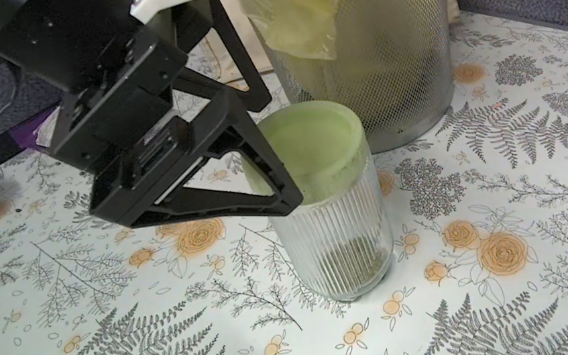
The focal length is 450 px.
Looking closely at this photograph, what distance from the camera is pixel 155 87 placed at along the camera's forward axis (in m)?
0.21

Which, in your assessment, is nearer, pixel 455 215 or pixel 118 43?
pixel 118 43

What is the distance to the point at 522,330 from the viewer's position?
29.9cm

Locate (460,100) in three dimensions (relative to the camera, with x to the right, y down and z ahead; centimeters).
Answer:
(20.2, -8.3, 48.8)

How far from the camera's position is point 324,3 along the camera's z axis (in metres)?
0.33

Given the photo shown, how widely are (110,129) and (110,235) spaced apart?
34.6 cm

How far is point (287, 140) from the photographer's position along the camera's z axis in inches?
12.54

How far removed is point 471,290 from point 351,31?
226mm

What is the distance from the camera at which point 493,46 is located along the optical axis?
533 mm

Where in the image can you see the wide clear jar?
[338,239]

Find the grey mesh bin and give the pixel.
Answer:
(395, 45)

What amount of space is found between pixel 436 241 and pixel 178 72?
0.855ft

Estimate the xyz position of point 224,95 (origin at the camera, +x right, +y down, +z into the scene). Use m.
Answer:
(-0.023, -0.033, 0.206)

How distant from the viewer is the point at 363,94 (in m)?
0.44

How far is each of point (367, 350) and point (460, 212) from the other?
0.14 meters

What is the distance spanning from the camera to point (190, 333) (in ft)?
1.37

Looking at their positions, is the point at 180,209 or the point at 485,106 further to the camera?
the point at 485,106

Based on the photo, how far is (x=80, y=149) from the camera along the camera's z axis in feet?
0.71

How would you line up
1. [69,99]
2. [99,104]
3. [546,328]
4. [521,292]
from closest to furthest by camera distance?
[99,104] < [69,99] < [546,328] < [521,292]
